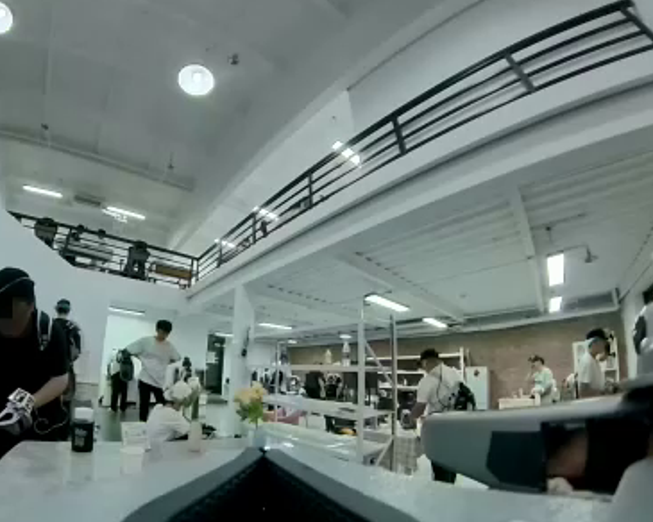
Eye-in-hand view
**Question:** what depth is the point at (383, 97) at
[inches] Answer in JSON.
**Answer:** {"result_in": 129.6}

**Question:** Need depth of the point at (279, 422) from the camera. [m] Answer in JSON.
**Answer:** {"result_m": 3.588}

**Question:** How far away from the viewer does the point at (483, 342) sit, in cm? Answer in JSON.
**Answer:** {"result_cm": 626.4}

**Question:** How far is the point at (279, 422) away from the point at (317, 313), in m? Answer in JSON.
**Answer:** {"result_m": 2.555}

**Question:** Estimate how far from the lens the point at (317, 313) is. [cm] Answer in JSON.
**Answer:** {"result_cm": 571.5}

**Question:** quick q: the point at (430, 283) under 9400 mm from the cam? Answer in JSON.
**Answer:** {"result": true}

